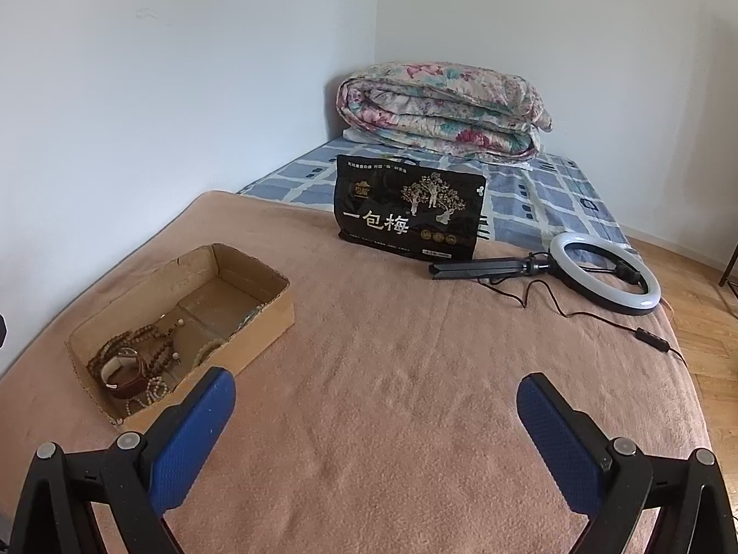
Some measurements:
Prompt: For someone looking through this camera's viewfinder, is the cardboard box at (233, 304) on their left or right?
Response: left

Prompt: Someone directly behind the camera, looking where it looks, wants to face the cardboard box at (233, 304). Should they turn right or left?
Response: left

